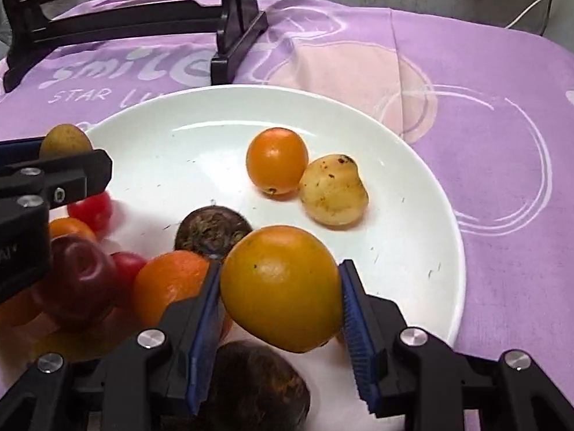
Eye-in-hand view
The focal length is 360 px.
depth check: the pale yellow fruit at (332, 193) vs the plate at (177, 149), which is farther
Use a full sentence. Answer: Of the pale yellow fruit at (332, 193) and the plate at (177, 149), the one farther from the camera is the plate.
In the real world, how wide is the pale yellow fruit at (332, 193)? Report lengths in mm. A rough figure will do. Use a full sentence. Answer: A gripper closing on the pale yellow fruit at (332, 193) needs an opening of about 34 millimetres.
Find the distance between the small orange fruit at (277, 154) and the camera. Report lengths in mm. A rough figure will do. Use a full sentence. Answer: The camera is separated from the small orange fruit at (277, 154) by 200 millimetres.
